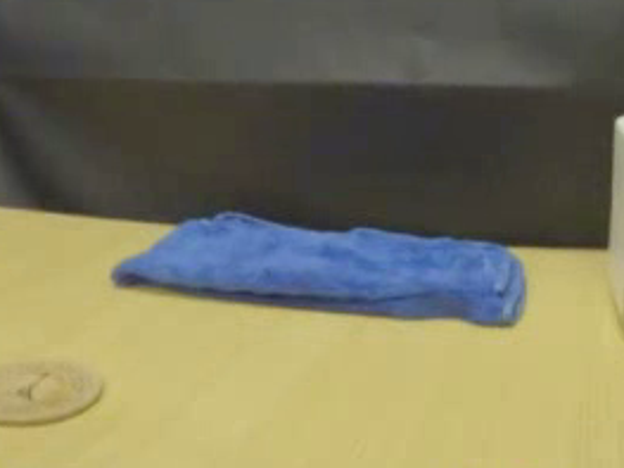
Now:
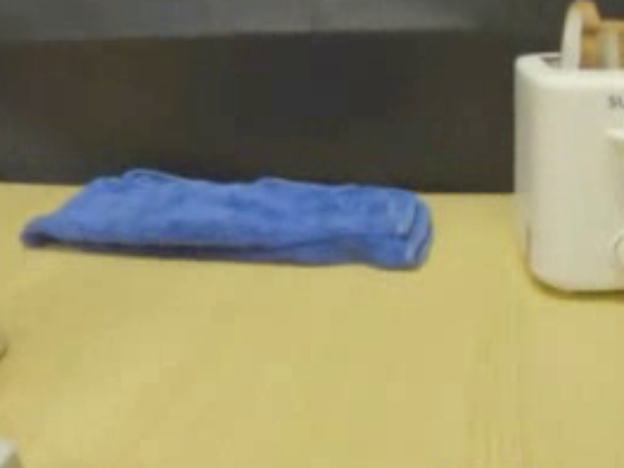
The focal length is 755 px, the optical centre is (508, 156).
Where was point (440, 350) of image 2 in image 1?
[539, 410]
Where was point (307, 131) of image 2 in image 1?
[403, 180]
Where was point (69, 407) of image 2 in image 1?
[168, 455]
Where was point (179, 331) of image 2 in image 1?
[277, 381]
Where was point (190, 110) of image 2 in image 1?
[286, 154]
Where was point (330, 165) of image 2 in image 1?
[426, 214]
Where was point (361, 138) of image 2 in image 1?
[458, 189]
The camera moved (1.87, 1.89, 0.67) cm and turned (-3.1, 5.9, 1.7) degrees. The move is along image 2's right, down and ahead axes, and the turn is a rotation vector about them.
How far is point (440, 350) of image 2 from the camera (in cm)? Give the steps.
In image 1: (539, 410)
Lens distortion: too large to triangulate
Depth by eye ≈ 42.9 cm
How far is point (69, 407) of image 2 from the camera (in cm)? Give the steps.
In image 1: (168, 455)
Lens distortion: too large to triangulate
Depth by eye ≈ 32.7 cm
